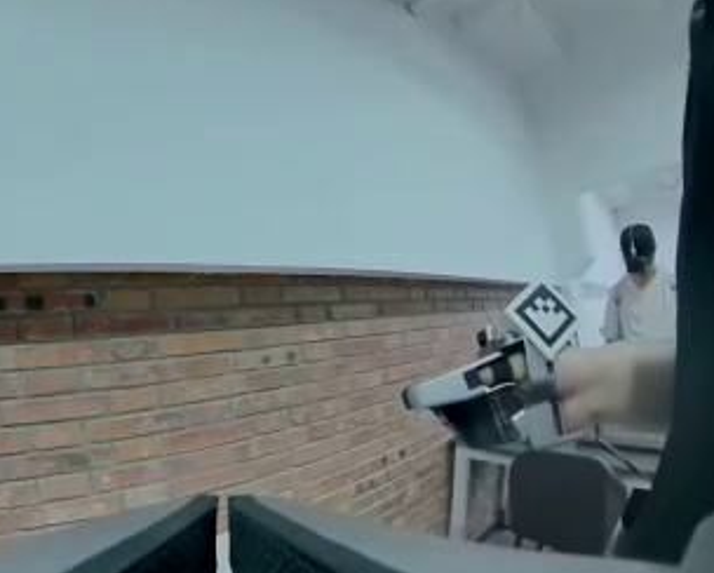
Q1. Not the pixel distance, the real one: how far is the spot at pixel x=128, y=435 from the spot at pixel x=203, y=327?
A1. 318 mm

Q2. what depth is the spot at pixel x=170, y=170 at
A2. 651 mm

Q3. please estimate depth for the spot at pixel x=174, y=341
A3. 738 mm

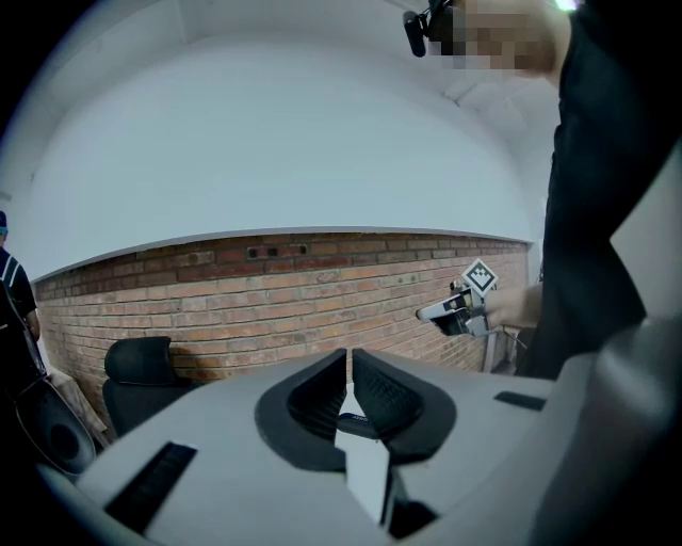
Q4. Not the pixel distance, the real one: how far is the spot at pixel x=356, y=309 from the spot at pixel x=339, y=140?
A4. 712 mm

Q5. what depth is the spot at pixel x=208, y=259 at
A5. 514 mm

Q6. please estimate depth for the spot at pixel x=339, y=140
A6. 533 mm

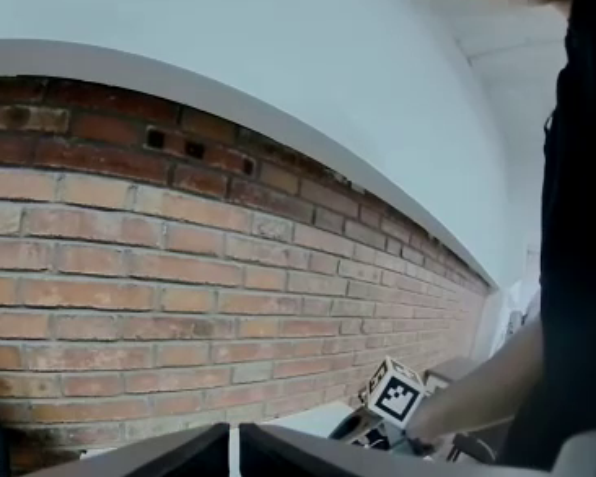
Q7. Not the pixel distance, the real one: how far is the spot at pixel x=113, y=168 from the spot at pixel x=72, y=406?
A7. 453 mm

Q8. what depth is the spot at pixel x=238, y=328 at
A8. 505 mm

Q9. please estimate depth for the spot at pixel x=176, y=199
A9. 426 mm

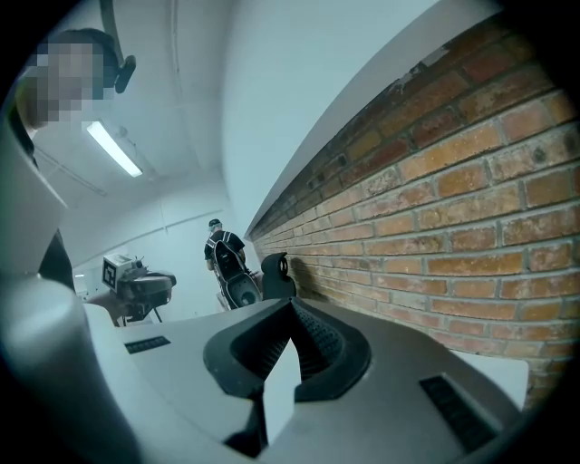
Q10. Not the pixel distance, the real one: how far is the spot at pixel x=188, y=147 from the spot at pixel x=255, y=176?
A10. 2148 mm

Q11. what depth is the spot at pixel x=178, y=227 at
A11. 2243 mm

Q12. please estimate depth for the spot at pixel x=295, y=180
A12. 659 mm

